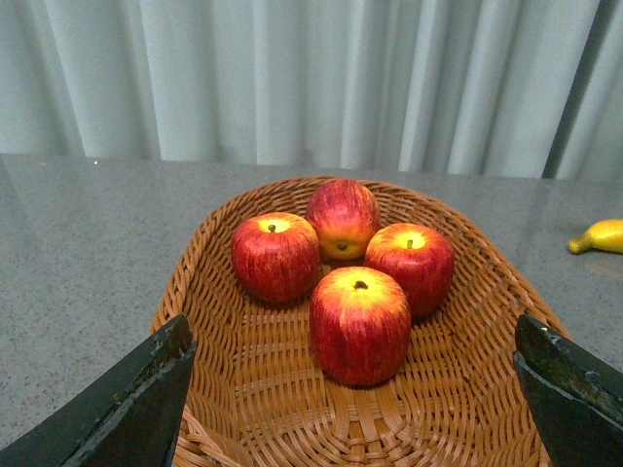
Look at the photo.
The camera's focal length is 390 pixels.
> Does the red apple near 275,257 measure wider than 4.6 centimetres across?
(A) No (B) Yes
B
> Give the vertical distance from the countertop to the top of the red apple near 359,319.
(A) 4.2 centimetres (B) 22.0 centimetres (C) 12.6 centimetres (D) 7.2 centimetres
D
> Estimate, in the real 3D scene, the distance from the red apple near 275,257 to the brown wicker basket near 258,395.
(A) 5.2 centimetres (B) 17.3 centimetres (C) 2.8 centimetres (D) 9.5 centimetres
D
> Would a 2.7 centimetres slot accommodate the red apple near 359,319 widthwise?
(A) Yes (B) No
B
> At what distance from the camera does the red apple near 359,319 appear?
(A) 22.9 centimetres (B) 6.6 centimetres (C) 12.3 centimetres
A
